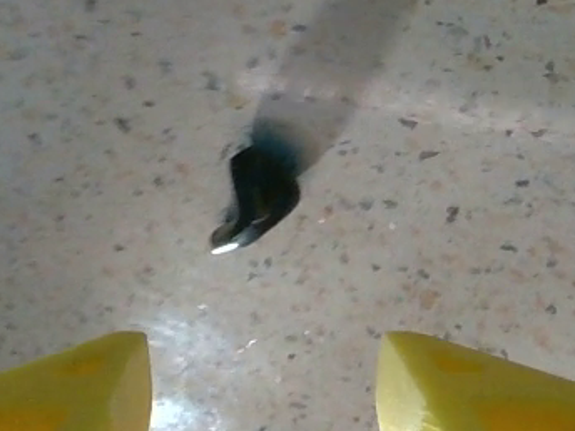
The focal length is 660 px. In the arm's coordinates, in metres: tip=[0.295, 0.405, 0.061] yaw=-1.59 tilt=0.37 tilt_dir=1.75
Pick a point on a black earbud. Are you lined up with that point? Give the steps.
Black earbud: pixel (259, 194)
Spot straight below the gripper: (347, 174)
Error right in the picture ≈ -0.016 m
Error up in the picture ≈ -0.002 m
Picture right, in the arm's axes = (cos(yaw), sin(yaw)) = (cos(-1.59), sin(-1.59)) = (-0.019, -1.000)
Picture up, in the arm's axes = (-sin(yaw), cos(yaw)) = (1.000, -0.019)
Move = error right × picture right + error up × picture up = -0.016 × (-0.019, -1.000) + (-0.002) × (1.000, -0.019) = (-0.002, 0.016) m
Goal = tip + move = (0.295, 0.405) + (-0.002, 0.016) = (0.293, 0.421) m
Distance to move = √((-0.002)² + 0.016²) = 0.016 m
Lined up (within 0.02 m)? 0.016 < 0.02, so yes
